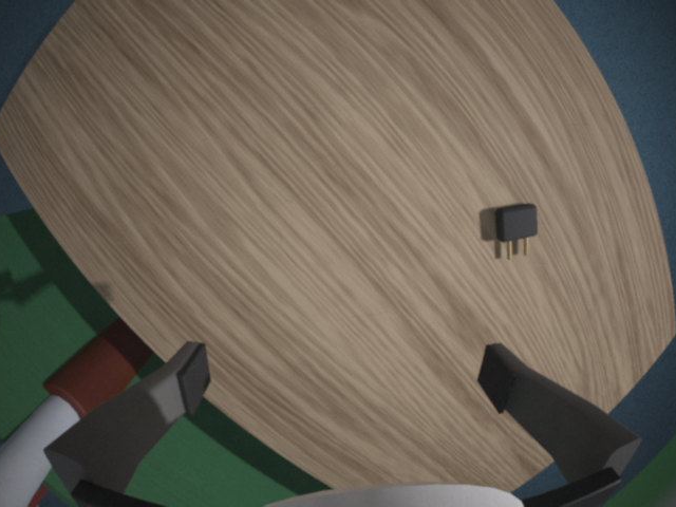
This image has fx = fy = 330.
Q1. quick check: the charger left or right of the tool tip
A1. right

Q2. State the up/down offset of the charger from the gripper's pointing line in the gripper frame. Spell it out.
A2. up: thirty-one millimetres

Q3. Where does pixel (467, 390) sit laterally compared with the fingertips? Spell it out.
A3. right: one hundred forty-three millimetres

